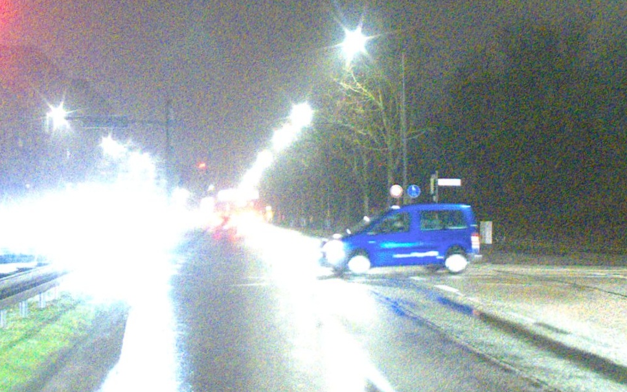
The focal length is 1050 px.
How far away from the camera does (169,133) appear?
4526 cm

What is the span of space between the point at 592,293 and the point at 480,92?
180ft

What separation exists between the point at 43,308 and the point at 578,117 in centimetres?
4597

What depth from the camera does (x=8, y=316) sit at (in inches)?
473

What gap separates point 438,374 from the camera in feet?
35.2

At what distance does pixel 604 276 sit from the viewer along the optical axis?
26773 millimetres

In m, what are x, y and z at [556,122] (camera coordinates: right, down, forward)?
(14.83, -4.27, 64.90)

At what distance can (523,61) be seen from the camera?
231ft

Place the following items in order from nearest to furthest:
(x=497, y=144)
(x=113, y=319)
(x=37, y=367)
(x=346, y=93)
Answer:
1. (x=37, y=367)
2. (x=113, y=319)
3. (x=346, y=93)
4. (x=497, y=144)

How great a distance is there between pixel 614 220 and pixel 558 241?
297 centimetres

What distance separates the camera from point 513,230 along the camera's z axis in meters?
60.0

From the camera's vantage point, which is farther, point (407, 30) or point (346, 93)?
point (346, 93)

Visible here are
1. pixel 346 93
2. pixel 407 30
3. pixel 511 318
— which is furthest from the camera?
pixel 346 93

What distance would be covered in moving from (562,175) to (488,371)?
185 ft

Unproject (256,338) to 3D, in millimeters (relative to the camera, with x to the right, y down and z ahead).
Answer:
(-743, 1769, 13587)

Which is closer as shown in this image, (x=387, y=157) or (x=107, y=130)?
(x=107, y=130)

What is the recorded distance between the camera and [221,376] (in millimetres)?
10183

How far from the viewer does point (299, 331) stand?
14.5 m

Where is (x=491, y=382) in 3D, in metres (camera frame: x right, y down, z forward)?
(1.74, 1.73, 10.26)

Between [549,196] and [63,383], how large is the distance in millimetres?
55750

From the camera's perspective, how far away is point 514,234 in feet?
190

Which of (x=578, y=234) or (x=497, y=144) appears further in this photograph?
(x=497, y=144)

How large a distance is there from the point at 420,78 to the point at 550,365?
49.2 meters
